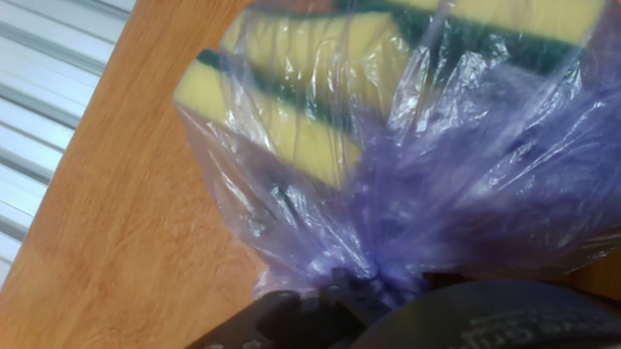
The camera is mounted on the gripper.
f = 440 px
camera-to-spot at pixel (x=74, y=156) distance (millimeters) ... 324
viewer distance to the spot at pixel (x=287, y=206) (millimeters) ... 191
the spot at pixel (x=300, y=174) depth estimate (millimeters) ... 185
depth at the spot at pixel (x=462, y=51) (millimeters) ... 152
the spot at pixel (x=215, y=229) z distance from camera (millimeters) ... 306
